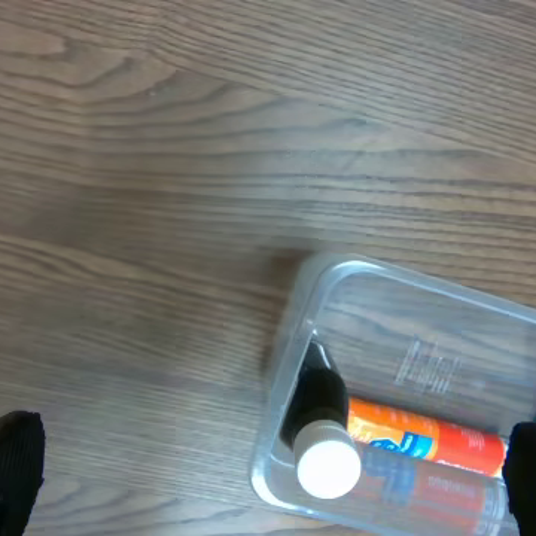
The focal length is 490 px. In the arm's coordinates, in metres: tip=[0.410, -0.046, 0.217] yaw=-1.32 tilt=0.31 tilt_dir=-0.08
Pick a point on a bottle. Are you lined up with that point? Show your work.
Bottle: pixel (316, 436)
Going straight down, the gripper lands at: (236, 265)
Offset right in the picture ≈ 0.033 m
Offset up in the picture ≈ -0.064 m
Picture right, in the arm's axes = (cos(yaw), sin(yaw)) = (cos(-1.32), sin(-1.32)) = (0.248, -0.969)
Picture up, in the arm's axes = (-sin(yaw), cos(yaw)) = (0.969, 0.248)
Move = offset right × picture right + offset up × picture up = 0.033 × (0.248, -0.969) + (-0.064) × (0.969, 0.248) = (-0.054, -0.048) m
Target = tip + move = (0.410, -0.046) + (-0.054, -0.048) = (0.356, -0.094) m
Distance to move = √((-0.054)² + (-0.048)²) = 0.072 m
Lined up (within 0.02 m)? 0.072 ≥ 0.02, so no
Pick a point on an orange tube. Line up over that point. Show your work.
Orange tube: pixel (405, 432)
Going straight down, the gripper lands at: (236, 265)
Offset right in the picture ≈ 0.109 m
Offset up in the picture ≈ -0.107 m
Picture right, in the arm's axes = (cos(yaw), sin(yaw)) = (cos(-1.32), sin(-1.32)) = (0.248, -0.969)
Picture up, in the arm's axes = (-sin(yaw), cos(yaw)) = (0.969, 0.248)
Move = offset right × picture right + offset up × picture up = 0.109 × (0.248, -0.969) + (-0.107) × (0.969, 0.248) = (-0.077, -0.132) m
Target = tip + move = (0.410, -0.046) + (-0.077, -0.132) = (0.333, -0.178) m
Distance to move = √((-0.077)² + (-0.132)²) = 0.153 m
Lined up before the move (within 0.02 m)? 0.153 ≥ 0.02, so no
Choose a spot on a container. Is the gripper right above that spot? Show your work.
Container: pixel (444, 352)
Going straight down, the gripper lands at: (236, 265)
Offset right in the picture ≈ 0.145 m
Offset up in the picture ≈ -0.062 m
Picture right, in the arm's axes = (cos(yaw), sin(yaw)) = (cos(-1.32), sin(-1.32)) = (0.248, -0.969)
Picture up, in the arm's axes = (-sin(yaw), cos(yaw)) = (0.969, 0.248)
Move = offset right × picture right + offset up × picture up = 0.145 × (0.248, -0.969) + (-0.062) × (0.969, 0.248) = (-0.024, -0.156) m
Target = tip + move = (0.410, -0.046) + (-0.024, -0.156) = (0.386, -0.202) m
Distance to move = √((-0.024)² + (-0.156)²) = 0.158 m
Lined up (within 0.02 m)? 0.158 ≥ 0.02, so no
